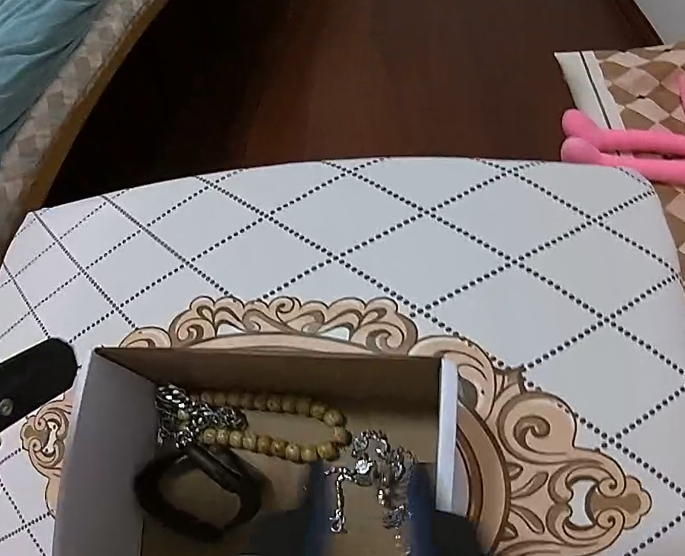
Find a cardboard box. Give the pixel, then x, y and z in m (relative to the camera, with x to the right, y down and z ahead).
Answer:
(103, 448), at (-0.128, 0.085, 0.214)

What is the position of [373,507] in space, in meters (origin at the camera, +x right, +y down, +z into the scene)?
(0.015, 0.114, 0.216)

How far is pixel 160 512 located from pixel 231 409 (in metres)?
0.074

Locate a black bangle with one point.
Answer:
(194, 493)

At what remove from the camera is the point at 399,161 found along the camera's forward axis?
319mm

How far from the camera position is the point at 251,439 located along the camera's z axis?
0.789ft

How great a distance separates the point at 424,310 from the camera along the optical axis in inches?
10.37

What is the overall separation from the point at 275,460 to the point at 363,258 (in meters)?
0.130

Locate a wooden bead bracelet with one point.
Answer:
(279, 425)

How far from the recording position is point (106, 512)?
206 millimetres

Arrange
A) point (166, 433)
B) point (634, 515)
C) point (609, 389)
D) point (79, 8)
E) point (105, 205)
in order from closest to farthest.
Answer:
point (634, 515)
point (609, 389)
point (166, 433)
point (105, 205)
point (79, 8)

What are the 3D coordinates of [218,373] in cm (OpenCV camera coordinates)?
(-6.3, 4.7, 22.9)

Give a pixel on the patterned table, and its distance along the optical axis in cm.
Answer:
[370, 235], 29.5 cm

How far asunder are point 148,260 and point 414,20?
1.160 meters

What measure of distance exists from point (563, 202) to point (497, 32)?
1.056 metres

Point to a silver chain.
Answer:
[378, 471]

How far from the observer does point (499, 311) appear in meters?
0.253

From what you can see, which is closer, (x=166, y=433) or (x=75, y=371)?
(x=75, y=371)

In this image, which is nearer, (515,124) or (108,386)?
(108,386)

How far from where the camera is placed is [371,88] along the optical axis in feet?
3.456

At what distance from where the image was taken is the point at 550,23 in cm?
108.7

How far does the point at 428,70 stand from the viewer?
1052mm
